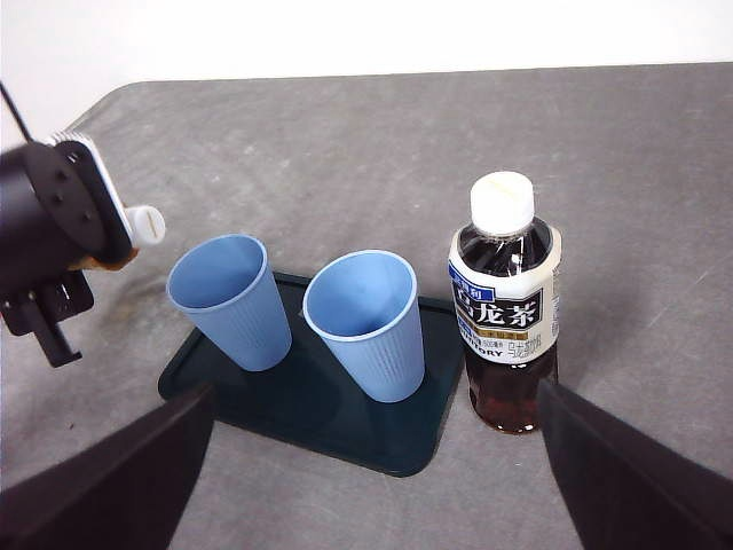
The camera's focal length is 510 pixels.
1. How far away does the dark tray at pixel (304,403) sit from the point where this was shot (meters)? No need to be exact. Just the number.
0.43
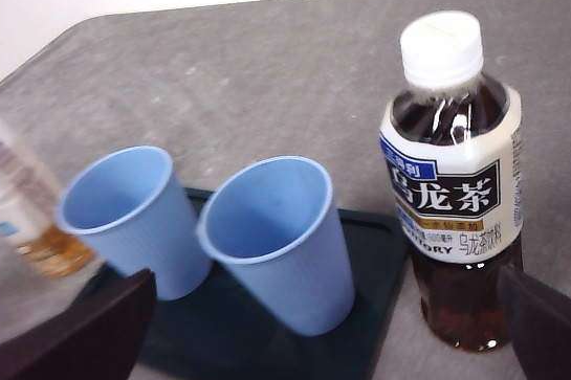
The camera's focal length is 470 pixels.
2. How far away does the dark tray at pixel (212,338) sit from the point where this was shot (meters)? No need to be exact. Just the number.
0.35
